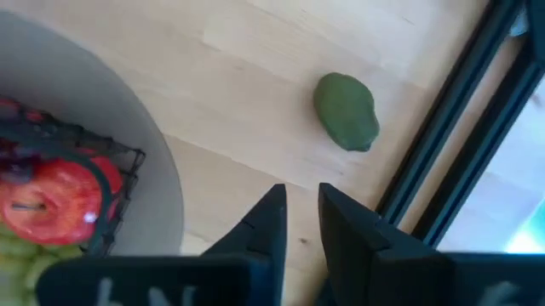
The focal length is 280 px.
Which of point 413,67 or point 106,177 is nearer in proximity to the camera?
point 106,177

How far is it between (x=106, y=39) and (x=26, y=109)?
0.317ft

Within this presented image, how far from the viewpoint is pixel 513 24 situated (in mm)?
243

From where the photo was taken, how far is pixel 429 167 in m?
0.277

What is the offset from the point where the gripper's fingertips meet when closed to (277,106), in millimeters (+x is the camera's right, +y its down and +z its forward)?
(-4, -64, 161)

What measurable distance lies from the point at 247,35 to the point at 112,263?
0.252 meters

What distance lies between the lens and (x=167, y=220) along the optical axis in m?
0.283

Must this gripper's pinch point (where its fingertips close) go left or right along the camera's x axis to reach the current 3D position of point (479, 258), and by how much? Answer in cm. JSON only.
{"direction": "right", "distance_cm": 1.7}

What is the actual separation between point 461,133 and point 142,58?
32.5 cm

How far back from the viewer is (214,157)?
277mm

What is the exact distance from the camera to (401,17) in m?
0.258

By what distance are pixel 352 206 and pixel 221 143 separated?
0.206m

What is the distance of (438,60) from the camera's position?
268mm

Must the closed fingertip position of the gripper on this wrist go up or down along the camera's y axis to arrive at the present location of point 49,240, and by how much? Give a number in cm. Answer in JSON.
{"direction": "down", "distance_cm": 5.0}

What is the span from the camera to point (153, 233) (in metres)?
0.284

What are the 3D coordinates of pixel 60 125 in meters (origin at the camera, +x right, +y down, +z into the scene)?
(-0.194, -0.026, 0.252)

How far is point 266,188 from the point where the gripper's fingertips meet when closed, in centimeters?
18.1

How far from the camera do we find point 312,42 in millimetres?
259

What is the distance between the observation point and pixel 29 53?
245 mm

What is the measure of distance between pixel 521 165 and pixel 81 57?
45.9cm

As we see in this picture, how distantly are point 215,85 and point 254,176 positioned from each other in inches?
3.85

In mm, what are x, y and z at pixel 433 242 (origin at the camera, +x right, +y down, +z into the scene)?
(177, 98, 298)

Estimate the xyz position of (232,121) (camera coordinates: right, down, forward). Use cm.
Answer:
(-3.8, -3.1, 27.1)

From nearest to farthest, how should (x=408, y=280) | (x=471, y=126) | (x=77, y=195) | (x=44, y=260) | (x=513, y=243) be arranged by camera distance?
(x=408, y=280) < (x=77, y=195) < (x=44, y=260) < (x=471, y=126) < (x=513, y=243)

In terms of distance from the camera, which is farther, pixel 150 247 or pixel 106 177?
pixel 150 247

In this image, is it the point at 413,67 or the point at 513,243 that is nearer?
the point at 413,67

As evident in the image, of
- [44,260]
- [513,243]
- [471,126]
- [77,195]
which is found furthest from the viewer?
[513,243]
